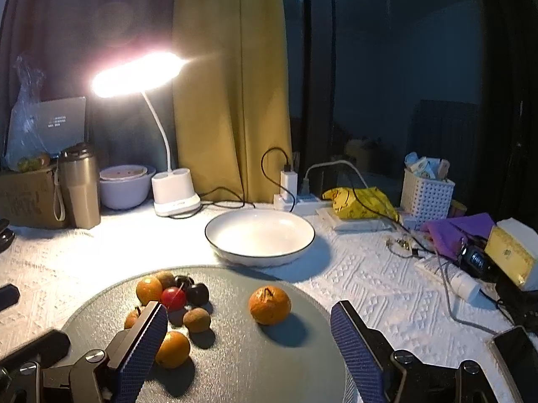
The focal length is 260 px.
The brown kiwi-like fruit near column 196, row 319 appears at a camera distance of 24.6 cm.
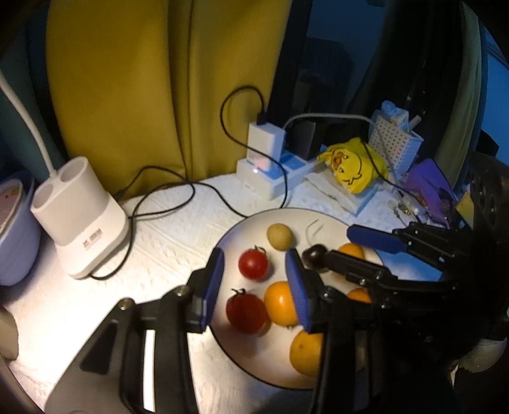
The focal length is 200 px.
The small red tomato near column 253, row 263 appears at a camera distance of 15.4 cm.
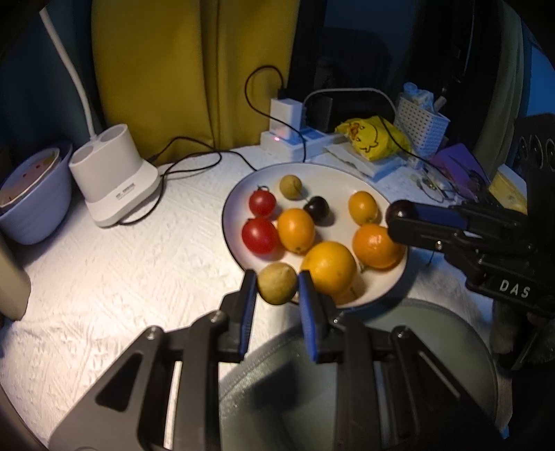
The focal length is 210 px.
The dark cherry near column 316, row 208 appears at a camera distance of 19.8 cm.
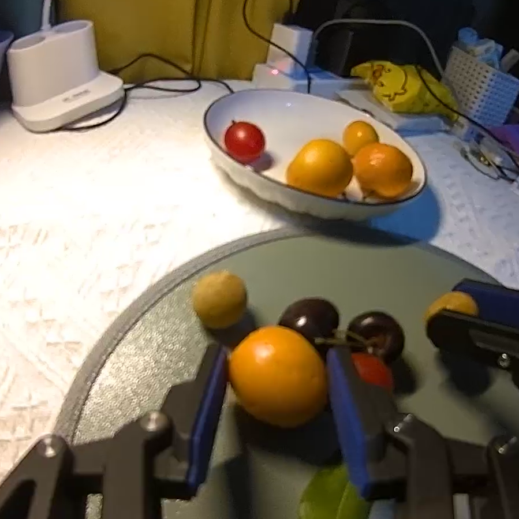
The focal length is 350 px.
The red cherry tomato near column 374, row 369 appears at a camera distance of 12.5 cm.
